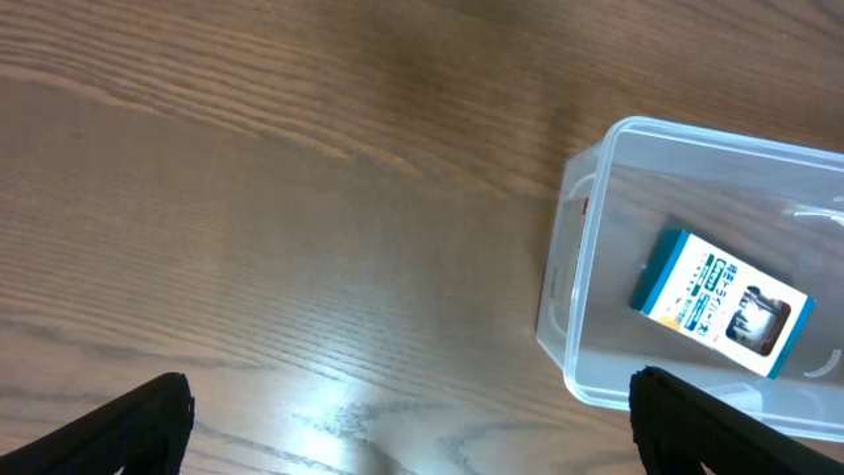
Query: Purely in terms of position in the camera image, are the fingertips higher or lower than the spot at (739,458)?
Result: higher
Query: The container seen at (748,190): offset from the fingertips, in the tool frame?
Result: 28.8 centimetres to the right, 5.7 centimetres down, 28.8 centimetres forward
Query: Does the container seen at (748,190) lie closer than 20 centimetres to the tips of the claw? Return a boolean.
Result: false
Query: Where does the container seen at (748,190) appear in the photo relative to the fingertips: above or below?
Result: above
